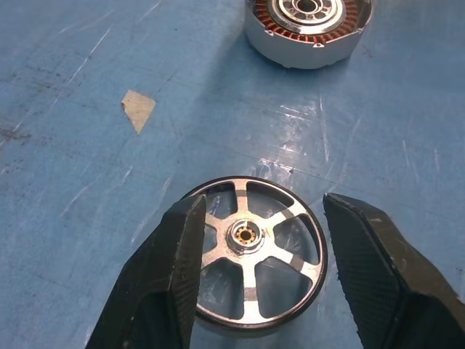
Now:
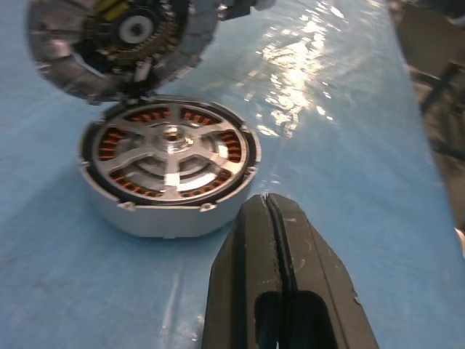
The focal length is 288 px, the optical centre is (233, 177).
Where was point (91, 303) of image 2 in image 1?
[273, 107]
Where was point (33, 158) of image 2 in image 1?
[196, 25]
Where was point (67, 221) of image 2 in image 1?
[239, 64]
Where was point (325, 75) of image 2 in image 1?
out of view
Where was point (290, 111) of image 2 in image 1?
out of view
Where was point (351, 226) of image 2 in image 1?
[434, 57]
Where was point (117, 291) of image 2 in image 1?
[286, 100]
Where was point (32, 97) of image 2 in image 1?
out of view
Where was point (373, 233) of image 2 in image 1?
[451, 61]
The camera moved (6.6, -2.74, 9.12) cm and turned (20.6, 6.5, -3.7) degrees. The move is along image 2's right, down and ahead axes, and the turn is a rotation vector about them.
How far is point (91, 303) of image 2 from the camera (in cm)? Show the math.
Match in image 1: (273, 107)
Lens distortion: small
Corrected for the turn = (273, 107) rotated by (-20.6, -6.5, 3.7) degrees = (240, 214)
Disparity in x = 240 - 91 = 149 px
Pixels from centre = 240 - 233 = 7 px
Depth = (focal length · move right - pixels from centre · move ahead) / disparity = (288 · 6.6 - 7 · 9.12) / 149 = (1900.8 - 63.84) / 149 = 1836.96 / 149 = 12.3 cm
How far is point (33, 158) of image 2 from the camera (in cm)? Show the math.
Match in image 1: (196, 25)
Lens distortion: small
Corrected for the turn = (196, 25) rotated by (-20.6, -6.5, 3.7) degrees = (174, 136)
Disparity in x = 174 - 33 = 141 px
Pixels from centre = 174 - 233 = -59 px
Depth = (focal length · move right - pixels from centre · move ahead) / disparity = (288 · 6.6 - (-59) · 9.12) / 141 = (1900.8 - (-538.08)) / 141 = 2438.88 / 141 = 17.3 cm
